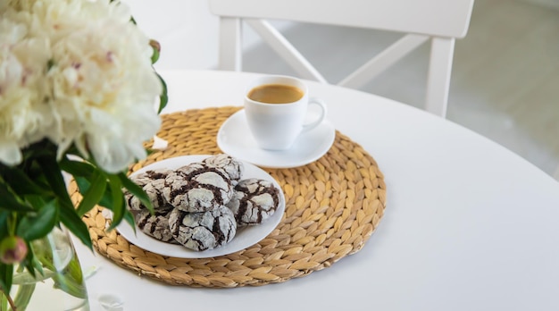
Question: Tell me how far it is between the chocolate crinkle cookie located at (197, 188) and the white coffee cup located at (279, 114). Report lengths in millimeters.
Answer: 234 millimeters

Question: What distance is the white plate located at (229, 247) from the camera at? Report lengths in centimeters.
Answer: 121.7 centimeters

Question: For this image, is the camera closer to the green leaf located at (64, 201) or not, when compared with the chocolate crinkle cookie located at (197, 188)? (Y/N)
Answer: Y

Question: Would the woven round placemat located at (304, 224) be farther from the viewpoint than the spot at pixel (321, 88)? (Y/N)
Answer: N

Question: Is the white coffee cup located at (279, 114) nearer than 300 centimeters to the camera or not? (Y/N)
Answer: Y

